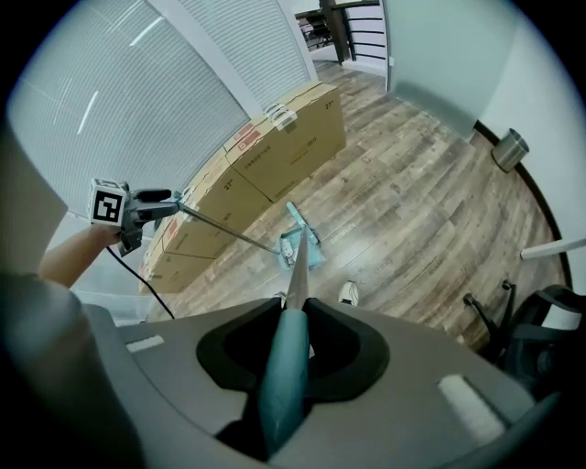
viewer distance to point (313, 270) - 78.3 centimetres
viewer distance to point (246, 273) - 94.1 centimetres
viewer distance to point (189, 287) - 115.7 centimetres
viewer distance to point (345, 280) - 70.6 centimetres
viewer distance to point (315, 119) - 61.1 centimetres
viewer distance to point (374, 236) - 70.4 centimetres
